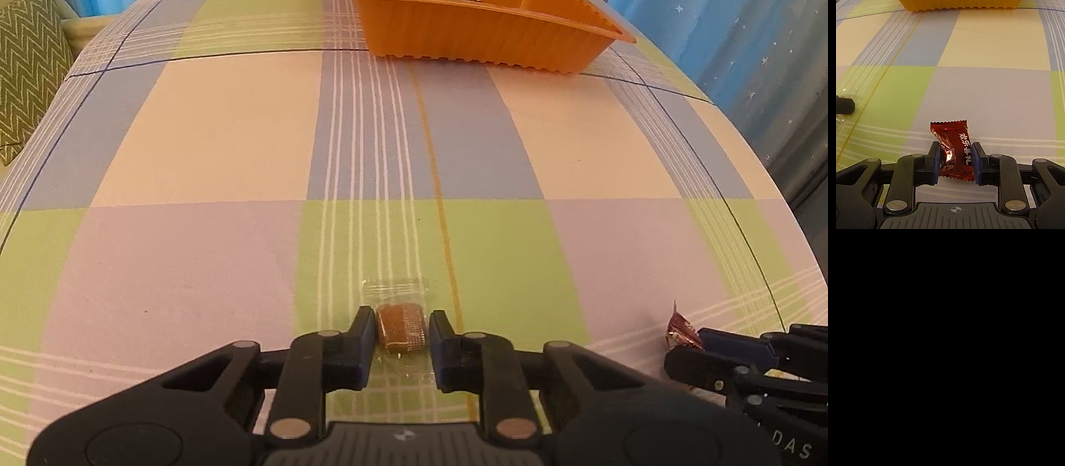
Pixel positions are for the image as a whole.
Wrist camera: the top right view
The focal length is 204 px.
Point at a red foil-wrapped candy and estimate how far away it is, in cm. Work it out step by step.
Position in the image: (955, 149)
Opposite edges: (949, 121), (954, 178)
Size in the image = sqrt((954 - 949)**2 + (178 - 121)**2) = 57 px
Real size ~ 4.2 cm
Depth = focal length * real size / size in the image = 204 * 4.2 / 57 = 15.0 cm
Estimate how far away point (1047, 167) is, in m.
0.081
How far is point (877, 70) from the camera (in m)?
0.276
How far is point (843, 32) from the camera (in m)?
0.383
